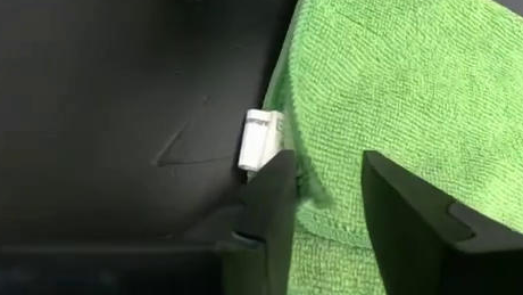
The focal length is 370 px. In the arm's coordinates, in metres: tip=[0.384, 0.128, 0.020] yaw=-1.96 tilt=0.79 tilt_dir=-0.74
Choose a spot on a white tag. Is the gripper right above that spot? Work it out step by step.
White tag: pixel (257, 141)
Going straight down, the gripper lands at: (305, 175)
Error right in the image ≈ -0.017 m
Error up in the image ≈ 0.010 m
Image right, in the arm's axes = (cos(yaw), sin(yaw)) = (cos(-1.96), sin(-1.96)) = (-0.379, -0.925)
Image up, in the arm's axes = (-sin(yaw), cos(yaw)) = (0.925, -0.379)
Move = error right × image right + error up × image up = -0.017 × (-0.379, -0.925) + 0.010 × (0.925, -0.379) = (0.016, 0.012) m
Target = tip + move = (0.384, 0.128) + (0.016, 0.012) = (0.400, 0.140) m
Length of the move = √(0.016² + 0.012²) = 0.02000 m
Lined up (within 0.02 m)? 0.02000 ≥ 0.02, so no
